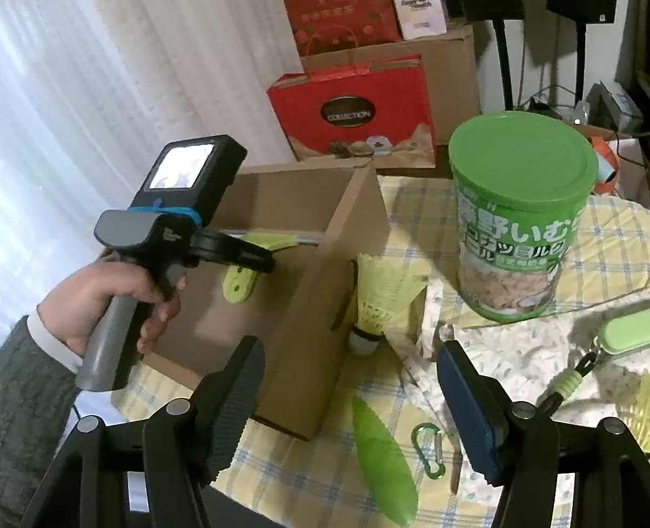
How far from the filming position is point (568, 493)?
14.3cm

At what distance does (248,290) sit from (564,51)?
3.490 feet

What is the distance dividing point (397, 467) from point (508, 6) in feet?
2.630

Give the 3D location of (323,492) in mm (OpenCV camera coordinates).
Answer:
(-4, 175, 212)

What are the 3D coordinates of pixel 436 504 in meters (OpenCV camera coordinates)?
(0.075, 0.172, 0.181)

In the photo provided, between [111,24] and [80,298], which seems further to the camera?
[111,24]

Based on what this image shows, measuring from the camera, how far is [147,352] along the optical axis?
0.208 meters

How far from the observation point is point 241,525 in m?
0.211

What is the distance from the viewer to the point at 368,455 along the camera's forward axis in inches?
8.74

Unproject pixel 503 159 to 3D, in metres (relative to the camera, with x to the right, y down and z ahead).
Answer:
(0.106, -0.062, 0.171)

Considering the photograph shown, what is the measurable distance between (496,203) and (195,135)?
1.374 ft

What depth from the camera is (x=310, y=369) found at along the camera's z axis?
23.2 cm

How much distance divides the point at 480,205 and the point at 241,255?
16.7 cm

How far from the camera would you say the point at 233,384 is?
0.088m

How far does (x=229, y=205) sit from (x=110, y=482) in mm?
386

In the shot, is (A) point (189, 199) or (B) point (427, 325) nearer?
(A) point (189, 199)

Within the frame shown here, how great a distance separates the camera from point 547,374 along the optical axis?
0.208 m

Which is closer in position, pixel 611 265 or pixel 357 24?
pixel 611 265

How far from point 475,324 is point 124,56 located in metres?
0.514

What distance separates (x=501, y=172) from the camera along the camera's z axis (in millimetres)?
166

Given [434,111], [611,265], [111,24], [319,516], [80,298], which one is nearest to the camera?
[80,298]

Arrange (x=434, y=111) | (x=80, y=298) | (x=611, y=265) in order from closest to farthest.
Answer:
(x=80, y=298), (x=611, y=265), (x=434, y=111)

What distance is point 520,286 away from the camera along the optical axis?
20.7 centimetres
